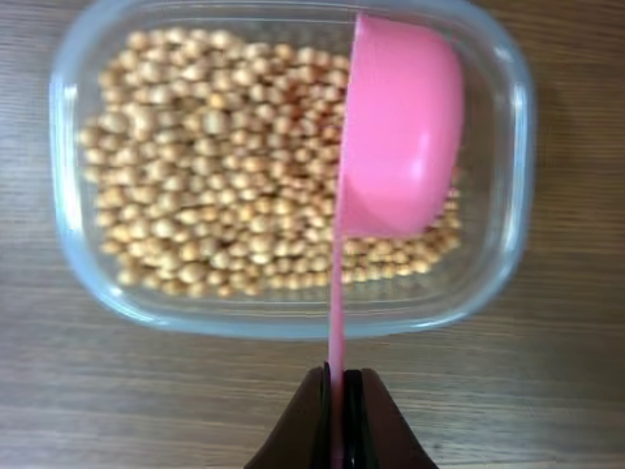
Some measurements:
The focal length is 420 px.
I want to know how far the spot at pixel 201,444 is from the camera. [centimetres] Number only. 22.9
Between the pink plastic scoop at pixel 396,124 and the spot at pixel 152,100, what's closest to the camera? pink plastic scoop at pixel 396,124
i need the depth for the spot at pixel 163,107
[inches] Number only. 5.8
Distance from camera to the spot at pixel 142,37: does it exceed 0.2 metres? No
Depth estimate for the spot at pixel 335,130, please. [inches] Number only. 6.7
